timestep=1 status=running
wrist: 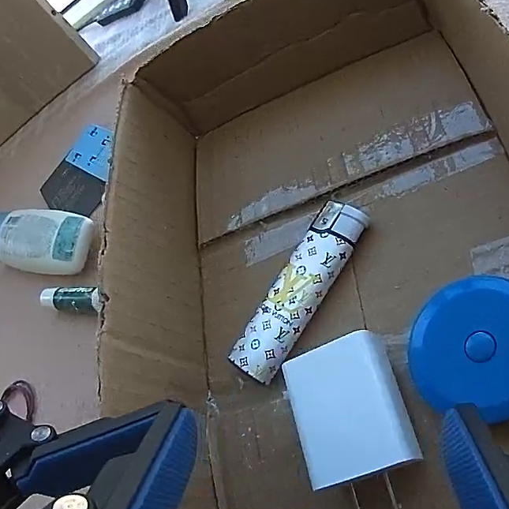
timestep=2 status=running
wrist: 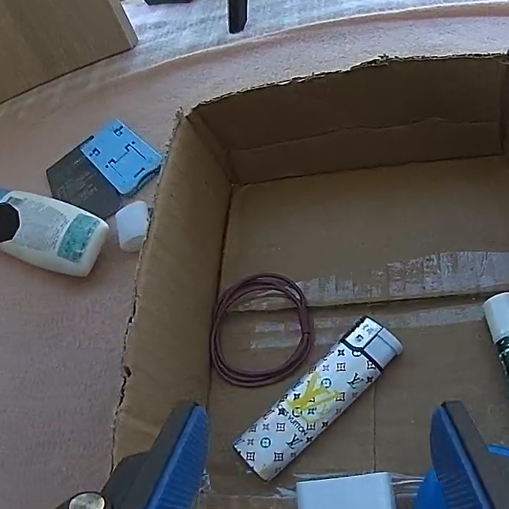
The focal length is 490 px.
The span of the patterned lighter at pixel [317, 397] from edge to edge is 23 millimeters.
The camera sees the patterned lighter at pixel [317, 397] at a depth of 196 millimeters.
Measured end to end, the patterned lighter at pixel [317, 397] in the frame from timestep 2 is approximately 82 millimeters.
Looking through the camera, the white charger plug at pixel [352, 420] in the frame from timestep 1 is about 151 millimeters away.
